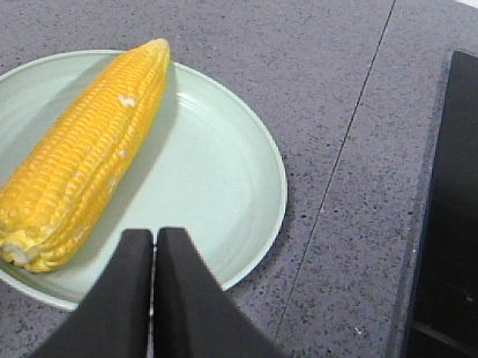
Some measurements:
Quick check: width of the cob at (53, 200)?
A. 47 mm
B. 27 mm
A

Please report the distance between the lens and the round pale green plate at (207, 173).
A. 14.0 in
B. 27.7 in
A

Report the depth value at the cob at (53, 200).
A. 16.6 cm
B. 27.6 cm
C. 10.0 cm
B

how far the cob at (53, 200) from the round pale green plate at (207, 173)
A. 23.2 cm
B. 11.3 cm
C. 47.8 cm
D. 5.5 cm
B

